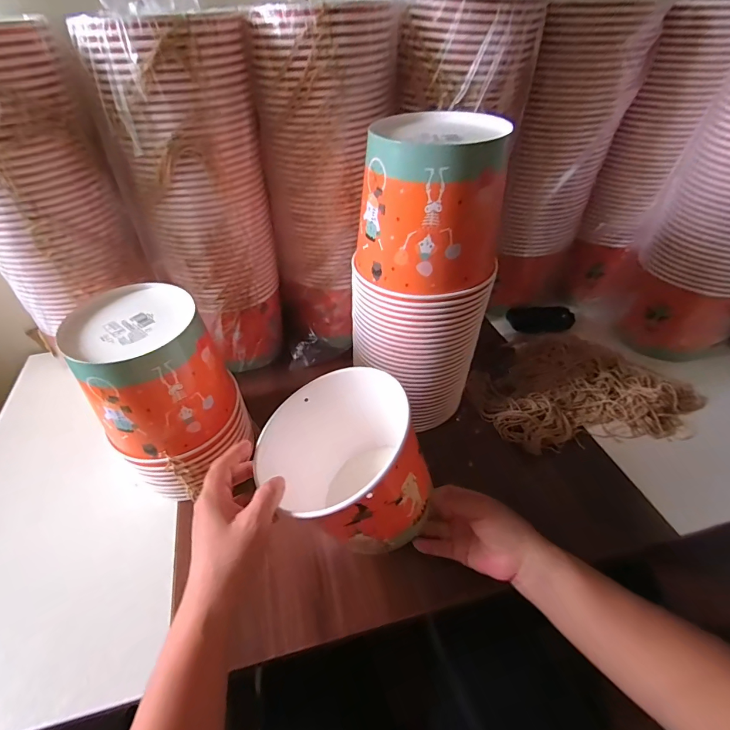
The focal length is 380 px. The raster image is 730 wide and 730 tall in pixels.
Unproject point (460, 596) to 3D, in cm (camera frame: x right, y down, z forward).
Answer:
(11.1, 27.5, 44.6)

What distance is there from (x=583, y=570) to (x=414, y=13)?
0.599 metres

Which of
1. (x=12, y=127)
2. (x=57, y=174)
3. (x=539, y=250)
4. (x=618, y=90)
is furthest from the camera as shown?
(x=539, y=250)

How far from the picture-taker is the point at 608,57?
0.494 m

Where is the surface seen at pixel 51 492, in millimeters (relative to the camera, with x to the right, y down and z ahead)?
(-444, 181, 506)

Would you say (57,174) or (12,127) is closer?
(12,127)

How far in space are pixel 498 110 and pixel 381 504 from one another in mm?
477

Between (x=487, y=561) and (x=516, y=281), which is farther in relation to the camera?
(x=516, y=281)

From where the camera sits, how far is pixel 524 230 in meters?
0.645

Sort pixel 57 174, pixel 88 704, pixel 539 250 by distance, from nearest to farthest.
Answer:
1. pixel 88 704
2. pixel 57 174
3. pixel 539 250

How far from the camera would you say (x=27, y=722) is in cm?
30.3

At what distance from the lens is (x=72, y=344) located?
361 millimetres

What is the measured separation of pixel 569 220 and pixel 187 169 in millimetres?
557

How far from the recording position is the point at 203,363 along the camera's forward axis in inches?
15.84

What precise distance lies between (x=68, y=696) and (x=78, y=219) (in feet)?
1.598

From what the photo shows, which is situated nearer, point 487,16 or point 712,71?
point 487,16

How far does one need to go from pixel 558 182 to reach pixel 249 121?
42.9 cm

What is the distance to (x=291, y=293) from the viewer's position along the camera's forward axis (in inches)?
24.65

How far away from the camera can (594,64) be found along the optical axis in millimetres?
503

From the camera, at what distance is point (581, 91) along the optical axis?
0.523 meters

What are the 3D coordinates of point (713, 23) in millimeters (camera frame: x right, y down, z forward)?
(426, -419, 529)

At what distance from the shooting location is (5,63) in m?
0.350

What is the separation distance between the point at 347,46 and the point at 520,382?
1.591 feet
